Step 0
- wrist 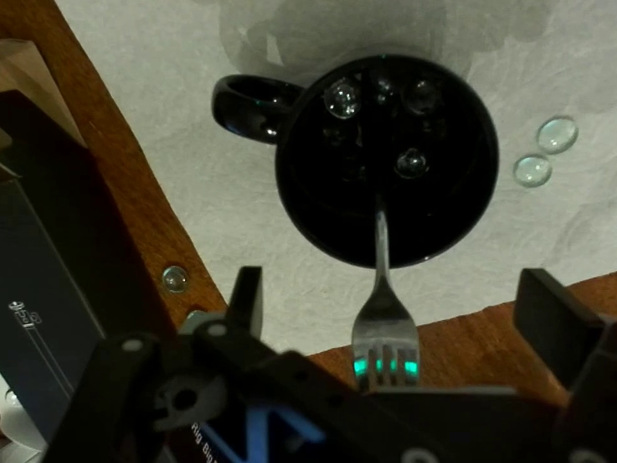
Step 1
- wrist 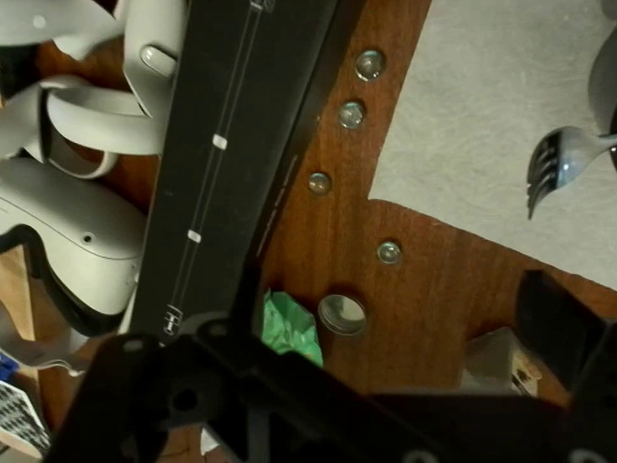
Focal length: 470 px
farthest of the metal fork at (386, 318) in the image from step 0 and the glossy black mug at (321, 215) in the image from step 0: The glossy black mug.
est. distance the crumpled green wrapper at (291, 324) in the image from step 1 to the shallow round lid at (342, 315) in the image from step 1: 46 millimetres.
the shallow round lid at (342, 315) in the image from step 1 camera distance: 414 millimetres.
